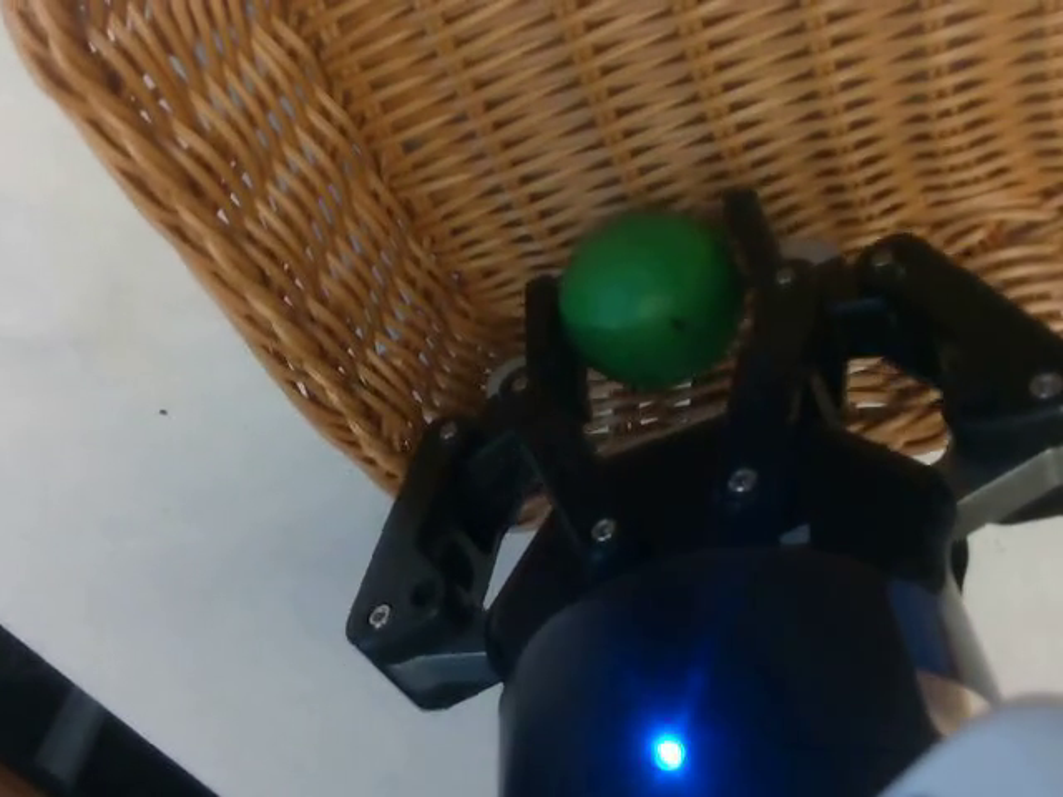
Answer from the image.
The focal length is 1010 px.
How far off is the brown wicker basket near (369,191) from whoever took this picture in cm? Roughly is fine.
26 centimetres
